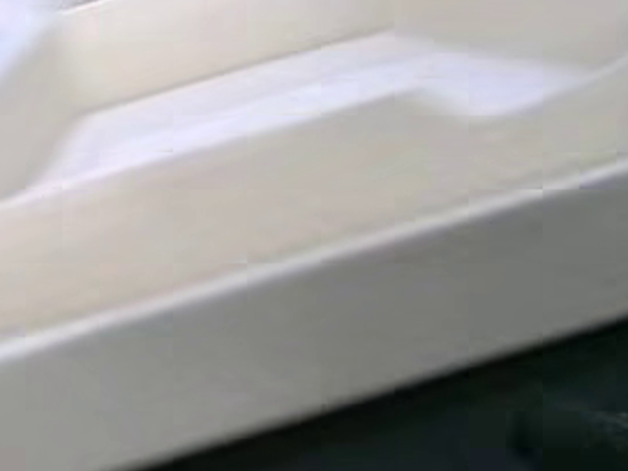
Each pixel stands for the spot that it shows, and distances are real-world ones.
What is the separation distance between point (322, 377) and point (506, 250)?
3.5 centimetres

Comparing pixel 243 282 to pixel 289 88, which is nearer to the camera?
pixel 243 282

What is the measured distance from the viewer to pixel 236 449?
0.154 meters

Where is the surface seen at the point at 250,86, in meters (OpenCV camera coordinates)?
(-0.019, -0.043, 0.276)

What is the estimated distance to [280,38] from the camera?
282mm

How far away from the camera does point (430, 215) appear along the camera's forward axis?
151 millimetres

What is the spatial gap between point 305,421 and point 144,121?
13.7cm

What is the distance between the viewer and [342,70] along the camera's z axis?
0.274 m

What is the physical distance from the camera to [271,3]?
0.914ft

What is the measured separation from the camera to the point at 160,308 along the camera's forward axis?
5.44 inches

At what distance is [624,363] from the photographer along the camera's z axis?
162 millimetres

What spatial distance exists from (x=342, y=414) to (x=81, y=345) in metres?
0.047

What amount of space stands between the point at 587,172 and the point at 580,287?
2.0cm

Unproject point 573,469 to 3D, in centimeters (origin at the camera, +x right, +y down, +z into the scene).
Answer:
(2.5, 2.3, 9.5)

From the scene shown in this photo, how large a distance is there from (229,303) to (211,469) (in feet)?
0.097

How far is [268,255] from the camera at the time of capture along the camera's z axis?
0.153 metres

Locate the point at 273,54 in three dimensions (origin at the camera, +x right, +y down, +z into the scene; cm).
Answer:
(-1.3, -5.3, 28.4)

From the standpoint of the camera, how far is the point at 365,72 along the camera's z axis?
27.1 cm

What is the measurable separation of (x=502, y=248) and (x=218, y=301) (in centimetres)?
4.6
